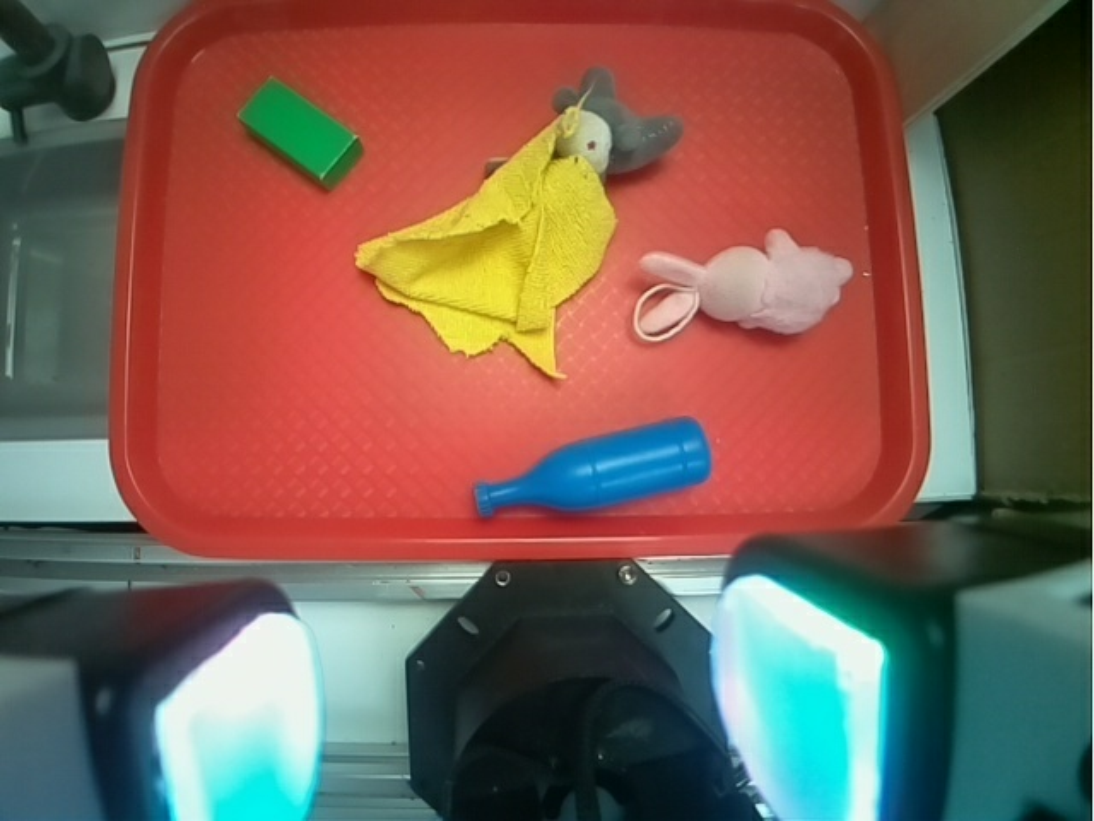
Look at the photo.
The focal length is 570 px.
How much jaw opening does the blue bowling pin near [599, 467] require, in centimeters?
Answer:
3.3
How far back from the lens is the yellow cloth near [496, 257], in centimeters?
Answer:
26.6
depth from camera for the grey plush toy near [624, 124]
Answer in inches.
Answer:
10.0
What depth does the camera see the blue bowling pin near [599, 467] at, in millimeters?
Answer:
255
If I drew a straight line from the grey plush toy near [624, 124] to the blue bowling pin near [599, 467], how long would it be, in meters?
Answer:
0.158
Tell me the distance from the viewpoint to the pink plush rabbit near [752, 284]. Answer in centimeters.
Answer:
25.9
